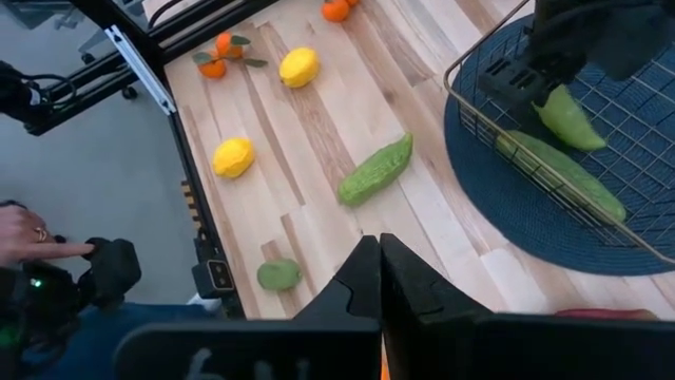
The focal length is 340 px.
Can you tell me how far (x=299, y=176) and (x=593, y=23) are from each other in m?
0.38

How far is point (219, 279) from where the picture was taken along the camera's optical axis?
1.519ft

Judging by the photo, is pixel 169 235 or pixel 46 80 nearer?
pixel 46 80

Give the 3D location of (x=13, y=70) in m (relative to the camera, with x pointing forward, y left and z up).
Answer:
(0.584, 0.568, 0.209)

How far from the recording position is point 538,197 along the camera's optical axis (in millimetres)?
439

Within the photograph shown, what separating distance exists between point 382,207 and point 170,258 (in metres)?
1.35

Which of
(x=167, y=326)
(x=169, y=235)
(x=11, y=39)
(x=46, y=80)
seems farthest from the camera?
(x=11, y=39)

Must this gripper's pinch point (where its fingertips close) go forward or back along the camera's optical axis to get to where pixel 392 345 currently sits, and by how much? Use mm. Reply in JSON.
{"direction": "back", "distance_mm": 30}

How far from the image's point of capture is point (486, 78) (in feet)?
1.13

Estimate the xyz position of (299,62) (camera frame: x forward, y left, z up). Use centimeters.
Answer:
(53.4, 6.9, 20.1)

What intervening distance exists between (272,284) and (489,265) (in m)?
0.28

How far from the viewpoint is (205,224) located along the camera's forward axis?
1.753 feet

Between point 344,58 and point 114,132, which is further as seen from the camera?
point 114,132

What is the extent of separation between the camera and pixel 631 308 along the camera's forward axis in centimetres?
38.9

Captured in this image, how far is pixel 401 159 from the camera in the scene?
0.46 metres

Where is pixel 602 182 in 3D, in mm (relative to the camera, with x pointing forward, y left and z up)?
(429, -329, 12)

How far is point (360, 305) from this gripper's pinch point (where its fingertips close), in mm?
47

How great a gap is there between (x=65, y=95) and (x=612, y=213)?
0.92m

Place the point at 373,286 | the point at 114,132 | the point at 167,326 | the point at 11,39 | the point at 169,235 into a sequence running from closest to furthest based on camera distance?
1. the point at 167,326
2. the point at 373,286
3. the point at 169,235
4. the point at 114,132
5. the point at 11,39

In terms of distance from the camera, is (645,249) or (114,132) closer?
(645,249)

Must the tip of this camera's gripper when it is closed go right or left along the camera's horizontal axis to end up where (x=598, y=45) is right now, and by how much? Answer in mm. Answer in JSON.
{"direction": "right", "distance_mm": 217}

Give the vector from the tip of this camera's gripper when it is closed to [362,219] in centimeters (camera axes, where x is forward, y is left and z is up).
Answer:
(37.5, -1.7, -2.0)

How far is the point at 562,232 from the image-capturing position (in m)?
0.42

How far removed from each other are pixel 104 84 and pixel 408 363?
30.81 inches

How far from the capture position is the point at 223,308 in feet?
1.61

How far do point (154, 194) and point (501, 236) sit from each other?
1.62 metres

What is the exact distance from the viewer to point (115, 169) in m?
1.72
